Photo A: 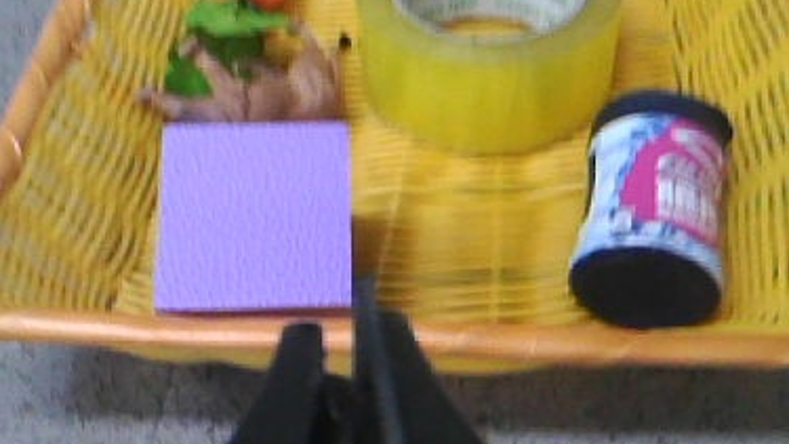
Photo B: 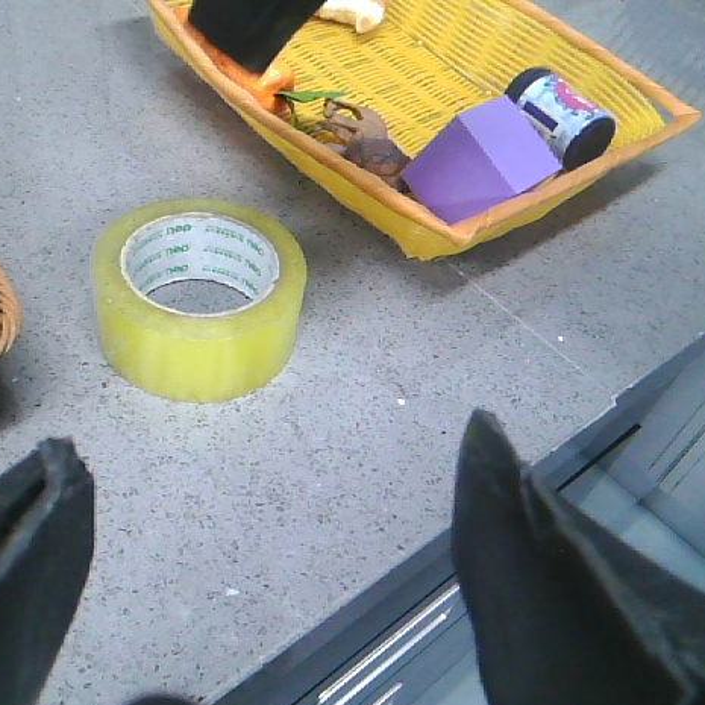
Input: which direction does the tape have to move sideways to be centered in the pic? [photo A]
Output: Left.
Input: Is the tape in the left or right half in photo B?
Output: Left.
